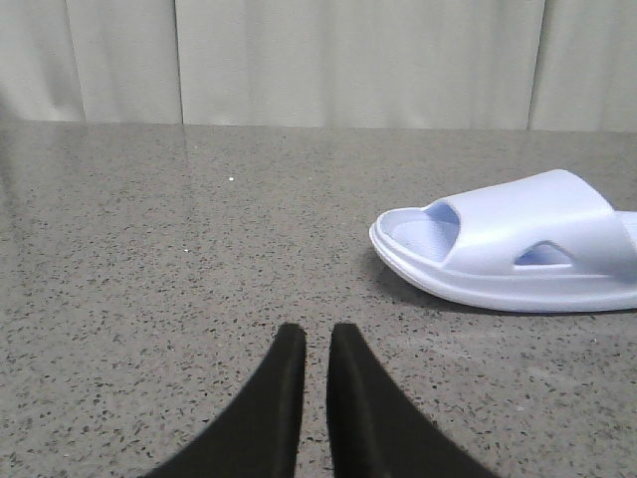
Q: depth of the spot at 163,338
(Unit: centimeters)
A: 24.6
Q: Can you tell if the spot at 274,63 is more than 20 cm away from the camera?
A: Yes
Q: Which object has the greater depth, the spot at 536,249 or the spot at 182,200?
A: spot at 182,200
Q: From this vantage point, how far off is the spot at 210,23 (centimeters)?
A: 57.0
Q: Could you work out the distance between the spot at 163,338 and the spot at 459,96 (centimeters)?
A: 49.1
Q: Tell me how far into the scene the spot at 294,113 sits, measured from the camera. (Unit: centimeters)
A: 61.5
